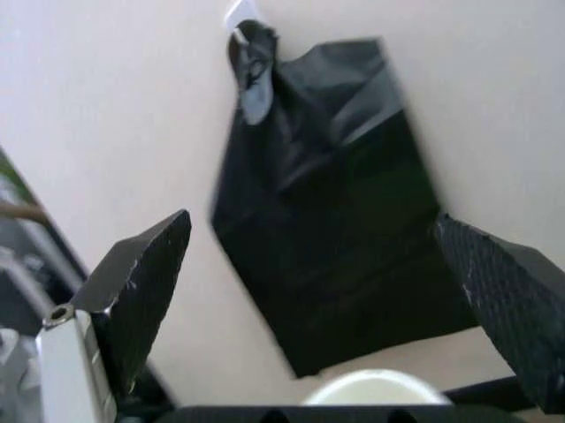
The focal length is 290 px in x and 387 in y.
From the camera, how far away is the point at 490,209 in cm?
43.8

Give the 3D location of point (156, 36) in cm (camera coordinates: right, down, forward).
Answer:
(-20.3, -21.0, 45.5)

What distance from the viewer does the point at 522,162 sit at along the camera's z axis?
0.413 meters

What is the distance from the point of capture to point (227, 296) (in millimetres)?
575

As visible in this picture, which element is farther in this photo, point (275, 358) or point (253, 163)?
point (275, 358)

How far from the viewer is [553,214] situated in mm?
424

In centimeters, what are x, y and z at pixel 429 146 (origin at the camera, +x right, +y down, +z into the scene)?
(21.9, -7.3, 42.9)

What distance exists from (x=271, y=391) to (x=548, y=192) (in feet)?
1.836

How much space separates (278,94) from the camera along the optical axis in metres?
0.419

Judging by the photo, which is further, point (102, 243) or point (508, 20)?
point (102, 243)

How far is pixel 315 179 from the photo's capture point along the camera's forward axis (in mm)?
420

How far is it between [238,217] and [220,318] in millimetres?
208

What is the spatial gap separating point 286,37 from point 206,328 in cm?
45.6

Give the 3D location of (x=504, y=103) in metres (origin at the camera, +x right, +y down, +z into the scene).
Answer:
(0.308, -0.112, 0.397)

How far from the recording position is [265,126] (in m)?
0.432

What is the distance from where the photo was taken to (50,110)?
0.528m

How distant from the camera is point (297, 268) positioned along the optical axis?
1.597ft

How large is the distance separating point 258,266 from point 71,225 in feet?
1.368

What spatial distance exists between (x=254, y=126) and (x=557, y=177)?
17.40 inches

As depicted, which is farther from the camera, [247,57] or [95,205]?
[95,205]

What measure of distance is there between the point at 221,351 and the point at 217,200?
0.278 m
